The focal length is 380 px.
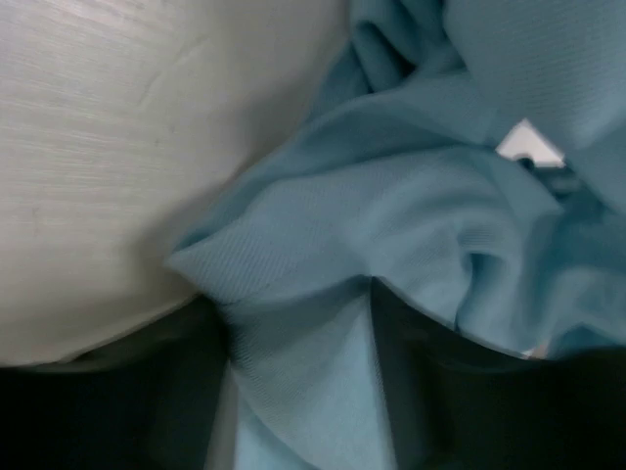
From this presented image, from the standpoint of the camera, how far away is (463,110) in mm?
138

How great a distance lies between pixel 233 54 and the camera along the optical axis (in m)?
0.12

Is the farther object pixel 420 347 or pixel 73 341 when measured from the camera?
pixel 73 341

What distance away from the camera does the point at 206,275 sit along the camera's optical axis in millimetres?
114

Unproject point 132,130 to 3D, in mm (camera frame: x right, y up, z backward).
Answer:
(-50, 30, -103)

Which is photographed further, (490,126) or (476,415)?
(490,126)

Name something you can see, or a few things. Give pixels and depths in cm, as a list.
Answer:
- trousers (391, 245): 14.6 cm

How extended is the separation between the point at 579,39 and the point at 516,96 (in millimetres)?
18

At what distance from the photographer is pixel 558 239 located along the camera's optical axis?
7.77 inches

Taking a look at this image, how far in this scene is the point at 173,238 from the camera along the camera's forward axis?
121mm

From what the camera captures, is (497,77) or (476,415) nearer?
(476,415)

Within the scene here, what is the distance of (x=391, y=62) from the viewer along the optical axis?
138 mm

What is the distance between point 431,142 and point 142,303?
0.12 meters

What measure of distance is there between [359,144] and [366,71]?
28 millimetres

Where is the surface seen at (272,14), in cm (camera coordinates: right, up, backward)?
(-1.4, 7.2, -12.1)

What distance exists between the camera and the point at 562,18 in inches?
3.67

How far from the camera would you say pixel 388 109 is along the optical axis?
5.19 inches

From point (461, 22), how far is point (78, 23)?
0.10m
